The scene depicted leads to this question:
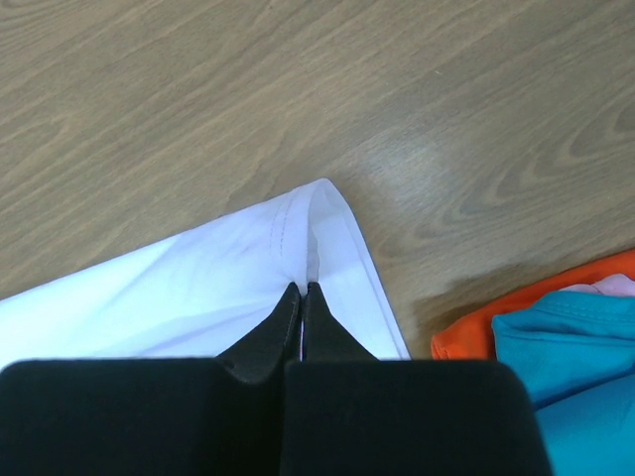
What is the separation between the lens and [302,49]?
0.218 m

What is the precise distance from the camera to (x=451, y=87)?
8.42 inches

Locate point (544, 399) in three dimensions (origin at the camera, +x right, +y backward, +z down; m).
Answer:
(0.098, -0.168, 0.070)

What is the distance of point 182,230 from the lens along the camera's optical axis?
23.2 cm

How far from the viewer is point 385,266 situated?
225 mm

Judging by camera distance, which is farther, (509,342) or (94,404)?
(509,342)

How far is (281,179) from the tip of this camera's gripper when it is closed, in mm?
95

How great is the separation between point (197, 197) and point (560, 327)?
20.0 centimetres

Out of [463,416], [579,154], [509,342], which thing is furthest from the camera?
[579,154]

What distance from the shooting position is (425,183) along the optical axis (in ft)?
0.720

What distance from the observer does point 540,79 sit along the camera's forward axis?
210 millimetres

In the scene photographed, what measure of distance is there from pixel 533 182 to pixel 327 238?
11.8 centimetres

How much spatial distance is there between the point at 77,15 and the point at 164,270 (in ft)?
0.518

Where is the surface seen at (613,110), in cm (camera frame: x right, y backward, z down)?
(15.9, -20.9, -7.0)

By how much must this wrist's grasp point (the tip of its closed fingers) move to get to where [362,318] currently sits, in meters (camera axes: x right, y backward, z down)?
(0.031, -0.078, 0.026)

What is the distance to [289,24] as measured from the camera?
8.56 inches

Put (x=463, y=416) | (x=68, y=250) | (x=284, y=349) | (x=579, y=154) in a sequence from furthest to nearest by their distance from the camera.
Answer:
(x=68, y=250) > (x=579, y=154) > (x=284, y=349) > (x=463, y=416)

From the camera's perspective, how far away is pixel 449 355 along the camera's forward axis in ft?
0.615

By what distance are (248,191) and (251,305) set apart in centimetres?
6.7

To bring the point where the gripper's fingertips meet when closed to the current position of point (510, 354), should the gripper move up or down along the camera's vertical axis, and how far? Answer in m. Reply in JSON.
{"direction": "down", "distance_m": 0.033}

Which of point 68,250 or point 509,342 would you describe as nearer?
point 509,342

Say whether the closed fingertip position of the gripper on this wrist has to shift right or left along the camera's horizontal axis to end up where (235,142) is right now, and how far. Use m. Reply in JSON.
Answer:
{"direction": "left", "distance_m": 0.043}

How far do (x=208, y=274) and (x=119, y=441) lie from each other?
20.4 cm

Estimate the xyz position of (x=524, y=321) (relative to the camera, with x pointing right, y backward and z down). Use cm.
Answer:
(9.6, -18.1, 3.8)

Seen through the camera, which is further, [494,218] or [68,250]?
[68,250]

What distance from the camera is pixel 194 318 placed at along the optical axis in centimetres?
23.3

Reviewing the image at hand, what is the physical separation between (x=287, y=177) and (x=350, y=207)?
0.041 m
